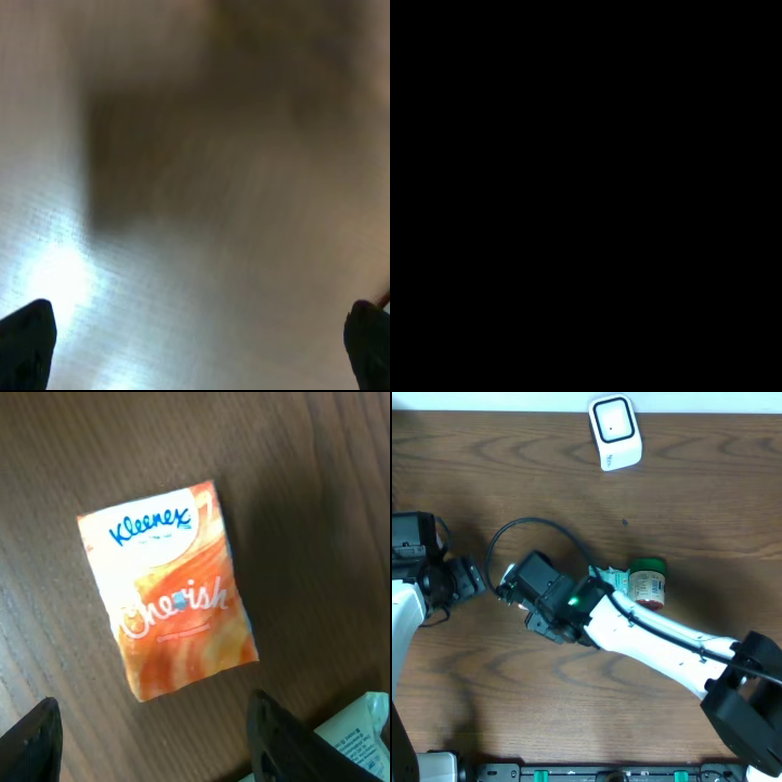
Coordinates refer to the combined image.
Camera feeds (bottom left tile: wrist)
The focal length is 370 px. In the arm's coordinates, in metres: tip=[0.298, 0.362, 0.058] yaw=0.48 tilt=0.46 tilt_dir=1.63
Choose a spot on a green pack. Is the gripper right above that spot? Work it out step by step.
Green pack: at (351, 739)
Going straight down, the gripper lands at: (116, 670)
Error right in the image ≈ 0.102 m
Error up in the image ≈ -0.031 m
Image right, in the arm's axes = (cos(yaw), sin(yaw)) = (cos(0.48), sin(0.48)) = (0.887, 0.462)
Image up, in the arm's axes = (-sin(yaw), cos(yaw)) = (-0.462, 0.887)
Move = error right * image right + error up * image up = 0.102 * (0.887, 0.462) + (-0.031) * (-0.462, 0.887) = (0.105, 0.020) m
New position = tip + move = (0.298, 0.362) + (0.105, 0.020) = (0.403, 0.382) m
Length of the move = sqrt(0.105^2 + 0.020^2) = 0.107 m
Lined up (within 0.02 m)? 0.107 >= 0.02, so no
